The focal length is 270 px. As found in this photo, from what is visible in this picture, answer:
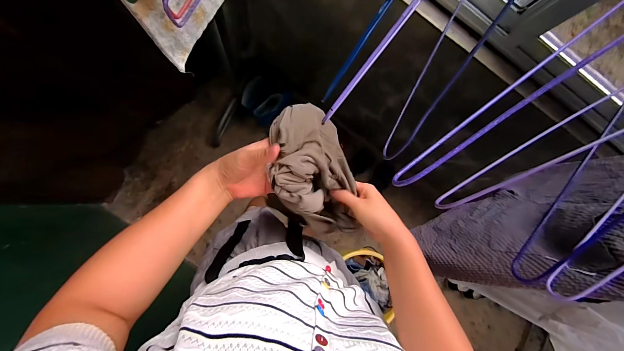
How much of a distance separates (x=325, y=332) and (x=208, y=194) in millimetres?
219

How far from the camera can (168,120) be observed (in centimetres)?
138.7

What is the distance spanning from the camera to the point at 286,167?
346 millimetres

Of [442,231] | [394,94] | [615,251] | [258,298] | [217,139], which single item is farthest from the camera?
[217,139]

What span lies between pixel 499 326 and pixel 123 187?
2.114 metres

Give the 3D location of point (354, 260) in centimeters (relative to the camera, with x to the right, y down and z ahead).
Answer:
(17.6, 35.3, 112.8)

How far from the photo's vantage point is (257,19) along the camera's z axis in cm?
110.9

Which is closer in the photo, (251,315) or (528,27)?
(251,315)

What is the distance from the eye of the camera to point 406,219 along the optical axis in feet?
4.770

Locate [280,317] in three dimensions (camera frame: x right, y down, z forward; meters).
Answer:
(-0.028, 0.130, 0.249)

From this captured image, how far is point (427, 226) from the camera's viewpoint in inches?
25.57

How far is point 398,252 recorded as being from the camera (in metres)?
0.404

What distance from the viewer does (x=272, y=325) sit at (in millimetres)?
234

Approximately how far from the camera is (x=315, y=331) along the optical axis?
0.255 metres

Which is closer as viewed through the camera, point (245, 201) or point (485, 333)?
point (245, 201)

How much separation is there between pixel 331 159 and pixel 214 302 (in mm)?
252

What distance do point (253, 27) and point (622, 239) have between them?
49.04 inches

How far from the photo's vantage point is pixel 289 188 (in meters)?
0.353

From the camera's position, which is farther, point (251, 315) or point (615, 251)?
point (615, 251)

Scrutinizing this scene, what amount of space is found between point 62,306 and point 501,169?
1.118m

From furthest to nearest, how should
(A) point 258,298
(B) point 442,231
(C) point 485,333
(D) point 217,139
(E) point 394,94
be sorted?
(C) point 485,333 > (D) point 217,139 > (E) point 394,94 > (B) point 442,231 > (A) point 258,298

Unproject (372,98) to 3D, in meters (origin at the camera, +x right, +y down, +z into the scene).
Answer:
(0.239, -0.303, 1.068)

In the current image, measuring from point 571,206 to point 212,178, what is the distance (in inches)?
21.43
